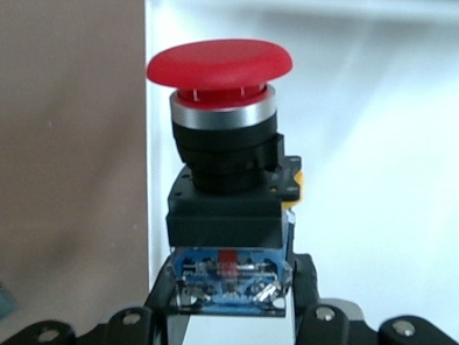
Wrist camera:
[request] Depth reading at the red button in centimetres? Number only.
[reply] 11.3
[request] How long is it, the red button in centimetres? Number only.
[reply] 3.8
